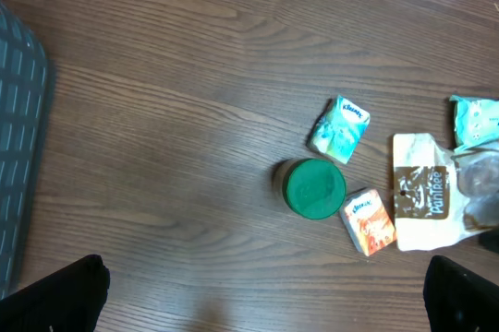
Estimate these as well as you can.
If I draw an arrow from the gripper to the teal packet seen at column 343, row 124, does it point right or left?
Right
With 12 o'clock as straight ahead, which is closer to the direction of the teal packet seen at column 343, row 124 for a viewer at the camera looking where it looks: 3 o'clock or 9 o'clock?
3 o'clock
